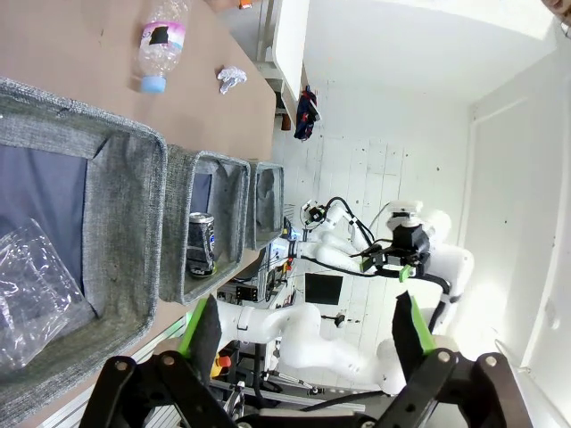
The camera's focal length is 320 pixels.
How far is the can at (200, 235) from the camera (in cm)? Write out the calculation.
Actual size ≈ 11.8 cm
Opposite edges: (200, 212), (200, 276)
Size in pixels = 276 − 212 = 64 px
Distance from the camera = focal length × actual size ÷ size in pixels = 320 × 11.8 ÷ 64 = 59.0 cm
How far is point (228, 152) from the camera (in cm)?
74.6
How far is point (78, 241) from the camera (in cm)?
30.2
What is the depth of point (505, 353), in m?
2.208
